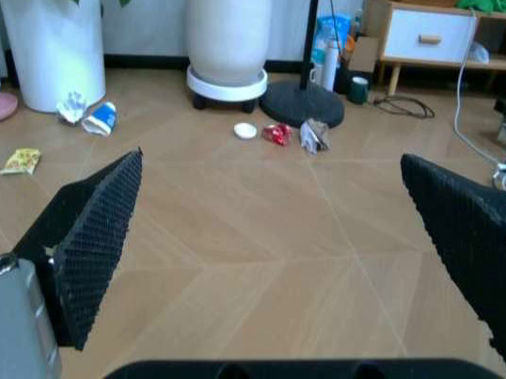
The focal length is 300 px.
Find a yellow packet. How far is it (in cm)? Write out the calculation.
Position in the image: (23, 162)
Edges: (7, 161), (38, 161)
Size in the image = 38 - 7 = 31 px
Actual size ≈ 9.7 cm
Depth = focal length · actual size / size in the image = 300 · 9.7 / 31 = 93.9 cm
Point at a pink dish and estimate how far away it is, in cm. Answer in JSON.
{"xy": [4, 106], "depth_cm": 124.9}
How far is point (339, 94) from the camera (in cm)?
169.3
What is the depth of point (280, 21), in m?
1.80
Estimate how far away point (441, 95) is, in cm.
181.7
